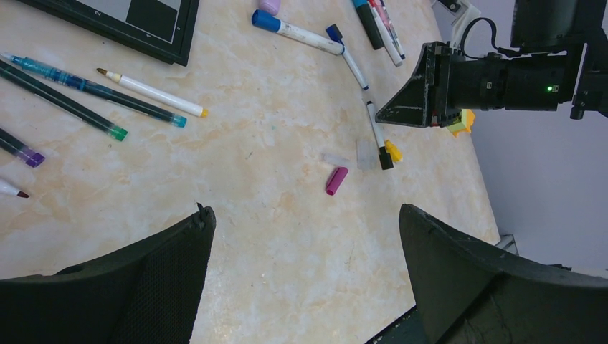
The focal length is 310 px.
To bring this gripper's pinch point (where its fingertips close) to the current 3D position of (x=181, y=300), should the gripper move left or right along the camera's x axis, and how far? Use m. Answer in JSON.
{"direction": "left", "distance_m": 0.045}

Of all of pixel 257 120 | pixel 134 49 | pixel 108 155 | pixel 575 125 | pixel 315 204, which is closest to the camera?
pixel 108 155

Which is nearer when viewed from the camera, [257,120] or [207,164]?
[207,164]

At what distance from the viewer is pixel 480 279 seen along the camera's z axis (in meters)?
0.078

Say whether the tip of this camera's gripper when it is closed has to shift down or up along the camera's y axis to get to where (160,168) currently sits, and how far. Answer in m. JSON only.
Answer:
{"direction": "up", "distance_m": 0.023}

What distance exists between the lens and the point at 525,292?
62 mm

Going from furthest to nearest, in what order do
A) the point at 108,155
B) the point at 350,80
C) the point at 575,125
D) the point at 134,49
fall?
the point at 575,125 > the point at 350,80 > the point at 134,49 > the point at 108,155

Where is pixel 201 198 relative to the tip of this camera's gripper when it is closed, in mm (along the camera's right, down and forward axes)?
(-94, 4, 120)

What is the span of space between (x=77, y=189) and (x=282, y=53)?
0.851 ft

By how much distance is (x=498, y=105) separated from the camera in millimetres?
342

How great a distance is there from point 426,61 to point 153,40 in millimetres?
291

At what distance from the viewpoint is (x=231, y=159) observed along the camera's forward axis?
0.298 m

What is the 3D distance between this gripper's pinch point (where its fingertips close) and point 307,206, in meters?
0.197

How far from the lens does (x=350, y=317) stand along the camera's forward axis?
349mm

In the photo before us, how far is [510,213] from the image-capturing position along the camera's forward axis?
2.371 feet

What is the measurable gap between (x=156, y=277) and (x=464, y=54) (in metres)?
0.402

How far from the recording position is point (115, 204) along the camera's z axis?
22.7 centimetres

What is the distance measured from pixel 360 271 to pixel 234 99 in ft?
0.804

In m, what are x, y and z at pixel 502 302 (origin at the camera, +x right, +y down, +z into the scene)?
(0.044, 0.030, 0.070)

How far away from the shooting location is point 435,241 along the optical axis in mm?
106

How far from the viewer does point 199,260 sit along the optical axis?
126 millimetres

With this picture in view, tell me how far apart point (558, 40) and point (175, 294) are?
372 mm

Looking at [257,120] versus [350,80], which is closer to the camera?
[257,120]

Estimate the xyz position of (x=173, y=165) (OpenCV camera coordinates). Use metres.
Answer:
(-0.115, -0.005, 0.260)

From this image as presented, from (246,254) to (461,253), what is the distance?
227mm

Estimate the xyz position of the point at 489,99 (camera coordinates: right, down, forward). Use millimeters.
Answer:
(200, -81, 341)

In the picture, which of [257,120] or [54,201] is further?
[257,120]
